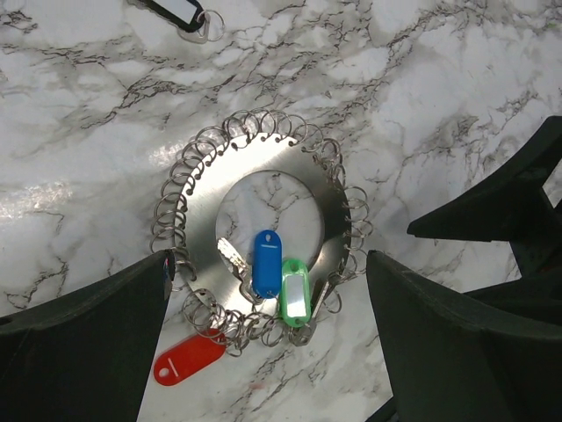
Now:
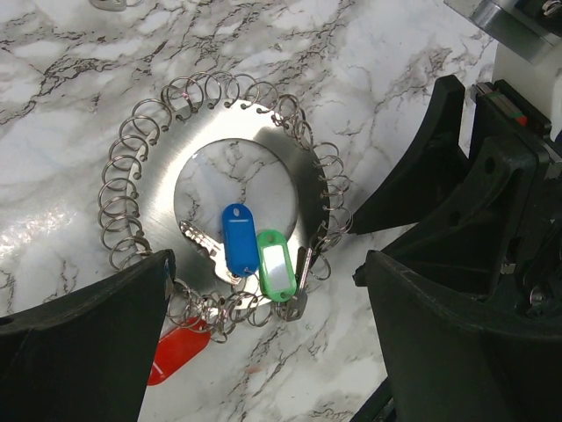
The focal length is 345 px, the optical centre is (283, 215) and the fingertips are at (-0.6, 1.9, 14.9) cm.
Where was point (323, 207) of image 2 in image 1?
[345, 246]
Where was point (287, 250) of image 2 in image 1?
[307, 279]
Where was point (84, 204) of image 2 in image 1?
[139, 210]
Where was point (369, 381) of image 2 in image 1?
[357, 414]
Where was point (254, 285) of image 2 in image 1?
[273, 308]
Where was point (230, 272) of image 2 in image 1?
[254, 292]
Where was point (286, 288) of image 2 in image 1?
[301, 316]
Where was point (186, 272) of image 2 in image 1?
[215, 286]
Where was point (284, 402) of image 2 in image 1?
[279, 420]
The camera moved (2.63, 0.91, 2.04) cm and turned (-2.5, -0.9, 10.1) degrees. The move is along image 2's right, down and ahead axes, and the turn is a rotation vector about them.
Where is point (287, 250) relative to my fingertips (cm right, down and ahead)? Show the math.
In image 1: (307, 279)
Lens distortion: small
Corrected for the turn = (307, 279) rotated by (2.5, 0.9, -10.1) degrees = (322, 258)
Parallax in x = 322 - 287 = 35 px
Pixels from centre = 322 - 283 = 39 px
Depth = (focal length * move right - pixels from centre * move ahead) / parallax = (345 * 2.63 - 39 * 2.04) / 35 = (907.35 - 79.56) / 35 = 827.79 / 35 = 23.7 cm
Right of the camera = (x - centre x) * depth / focal length = (287 - 283) * 23.7 / 345 = 0.3 cm
Down from the camera = (y - centre y) * depth / focal length = (250 - 215) * 23.7 / 345 = 2.4 cm
Offset = (right, down, depth) - fingertips = (0.3, 2.4, 23.7) - (-0.6, 1.9, 14.9) = (0.9, 0.5, 8.8) cm
Between the fingers? no
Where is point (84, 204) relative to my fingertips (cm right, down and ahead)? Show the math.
In image 1: (139, 210)
Lens distortion: small
Corrected for the turn = (139, 210) rotated by (2.5, 0.9, -10.1) degrees = (145, 220)
Parallax in x = 145 - 84 = 61 px
Pixels from centre = 145 - 283 = -138 px
Depth = (focal length * move right - pixels from centre * move ahead) / parallax = (345 * 2.63 - (-138) * 2.04) / 61 = (907.35 - (-281.52)) / 61 = 1188.87 / 61 = 19.5 cm
Right of the camera: about -11.4 cm
Down from the camera: about -0.6 cm
Offset = (right, down, depth) - fingertips = (-11.4, -0.6, 19.5) - (-0.6, 1.9, 14.9) = (-10.8, -2.5, 4.6) cm
Between the fingers? no
